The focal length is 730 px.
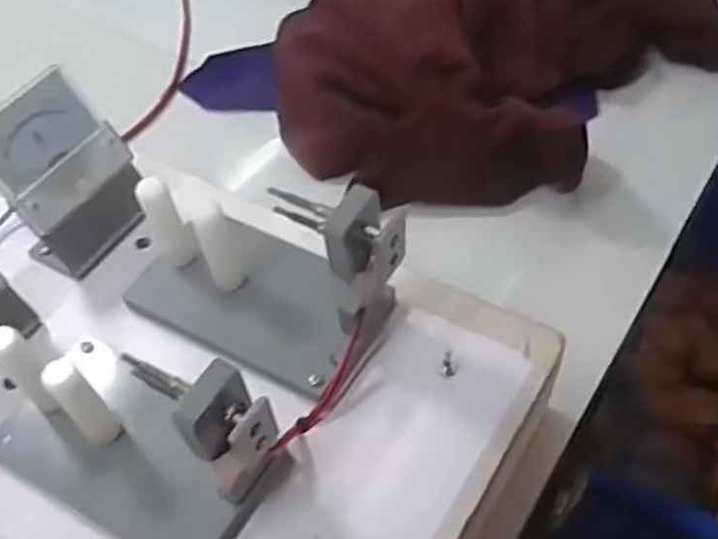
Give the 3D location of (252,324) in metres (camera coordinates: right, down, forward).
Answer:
(-0.052, 0.029, 0.356)

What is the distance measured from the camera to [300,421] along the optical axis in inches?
12.87

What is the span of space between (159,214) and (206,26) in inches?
13.10

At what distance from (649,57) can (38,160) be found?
0.442 m

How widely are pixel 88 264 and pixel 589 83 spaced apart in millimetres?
367

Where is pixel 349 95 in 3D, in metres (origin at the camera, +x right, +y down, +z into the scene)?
(-0.005, -0.108, 0.495)

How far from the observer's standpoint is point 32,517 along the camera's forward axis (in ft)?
1.002

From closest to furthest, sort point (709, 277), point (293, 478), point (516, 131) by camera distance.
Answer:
point (293, 478)
point (516, 131)
point (709, 277)

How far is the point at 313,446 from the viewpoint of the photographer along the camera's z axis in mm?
319

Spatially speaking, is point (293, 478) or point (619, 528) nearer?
point (293, 478)

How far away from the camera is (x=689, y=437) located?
89.5cm

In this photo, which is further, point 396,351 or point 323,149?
point 323,149

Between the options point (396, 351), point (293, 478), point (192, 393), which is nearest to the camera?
point (192, 393)

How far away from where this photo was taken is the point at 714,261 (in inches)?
40.86

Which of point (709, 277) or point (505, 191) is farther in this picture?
point (709, 277)

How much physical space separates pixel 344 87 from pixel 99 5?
28.7 centimetres

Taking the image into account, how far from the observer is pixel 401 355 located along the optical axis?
0.346 meters

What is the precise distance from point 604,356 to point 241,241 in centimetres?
21.6

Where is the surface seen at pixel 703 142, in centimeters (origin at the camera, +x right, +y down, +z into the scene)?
(24.3, -8.5, 52.6)

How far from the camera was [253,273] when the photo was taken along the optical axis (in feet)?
1.209

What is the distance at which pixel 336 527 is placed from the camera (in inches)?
11.60

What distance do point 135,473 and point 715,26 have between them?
50.5 cm

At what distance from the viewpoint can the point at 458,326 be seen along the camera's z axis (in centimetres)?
35.6
